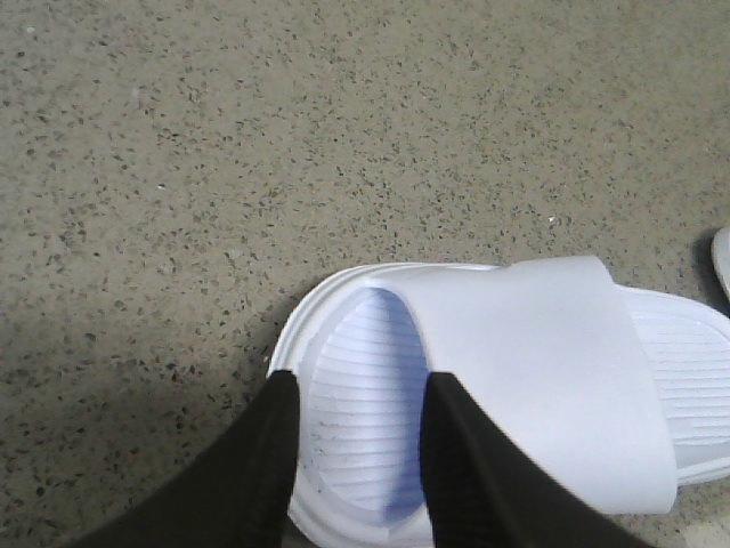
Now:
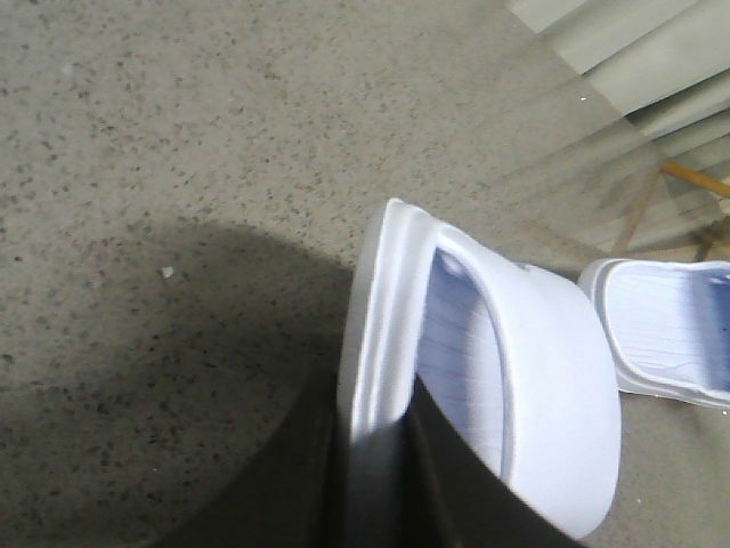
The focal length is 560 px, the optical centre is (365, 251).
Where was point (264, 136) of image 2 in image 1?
[330, 118]
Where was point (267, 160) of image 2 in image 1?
[335, 139]
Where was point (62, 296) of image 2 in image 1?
[134, 283]
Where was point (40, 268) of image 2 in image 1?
[115, 261]
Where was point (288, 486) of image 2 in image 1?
on the gripper
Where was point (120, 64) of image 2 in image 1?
[182, 79]
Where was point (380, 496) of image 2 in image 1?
moved
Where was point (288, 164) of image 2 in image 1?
[358, 140]
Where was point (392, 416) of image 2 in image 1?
moved
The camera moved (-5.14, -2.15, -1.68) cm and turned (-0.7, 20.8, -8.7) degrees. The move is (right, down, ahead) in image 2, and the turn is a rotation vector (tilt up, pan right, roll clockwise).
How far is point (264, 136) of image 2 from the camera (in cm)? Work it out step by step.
In image 1: (330, 118)
Lens distortion: small
Corrected for the turn = (330, 118) rotated by (0.7, -20.8, 8.7) degrees = (136, 78)
Parallax in x = 136 - 264 = -128 px
Pixels from centre = 136 - 365 = -229 px
Depth = (focal length · move right - pixels from centre · move ahead) / parallax = (560 · (-5.14) - (-229) · (-1.68)) / (-128) = (-2878.4 - 384.72) / (-128) = -3263.12 / (-128) = 25.5 cm
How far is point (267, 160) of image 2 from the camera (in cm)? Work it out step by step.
In image 1: (335, 139)
Lens distortion: small
Corrected for the turn = (335, 139) rotated by (0.7, -20.8, 8.7) degrees = (138, 102)
Parallax in x = 138 - 267 = -129 px
Pixels from centre = 138 - 365 = -227 px
Depth = (focal length · move right - pixels from centre · move ahead) / parallax = (560 · (-5.14) - (-227) · (-1.68)) / (-129) = (-2878.4 - 381.36) / (-129) = -3259.76 / (-129) = 25.3 cm
